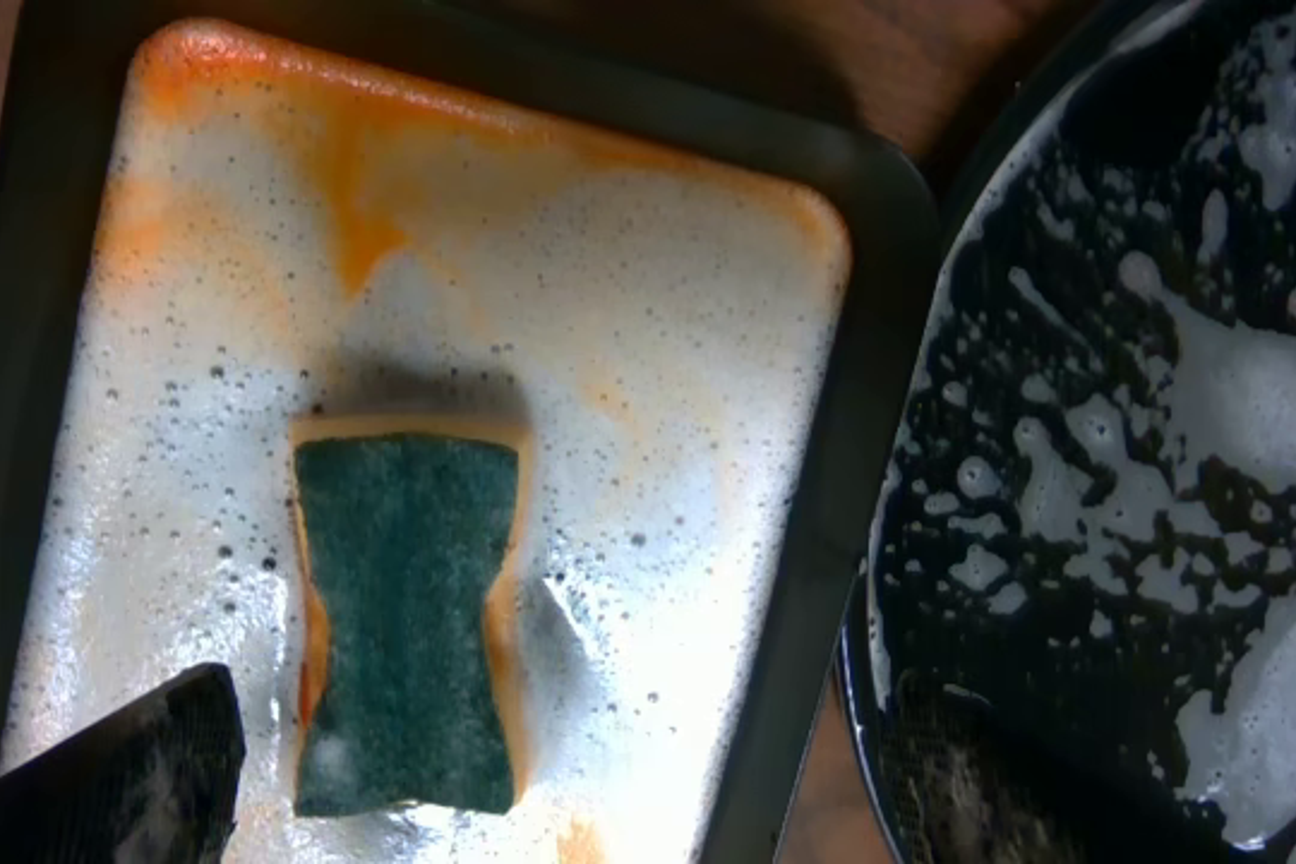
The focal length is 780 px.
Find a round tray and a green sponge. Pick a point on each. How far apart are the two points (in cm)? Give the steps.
Round tray: pixel (1136, 433), depth ≈ 22.1 cm
Green sponge: pixel (406, 610), depth ≈ 17.0 cm
Gap across the image ≈ 20.2 cm
Depth gap = 22.1 − 17.0 = 5.1 cm
Straight-line distance = √(gap across the image² + depth gap²) = √(20.2² + 5.1²) = 20.8 cm
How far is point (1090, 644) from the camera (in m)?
0.228
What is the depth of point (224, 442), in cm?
18.1
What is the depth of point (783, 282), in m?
0.192
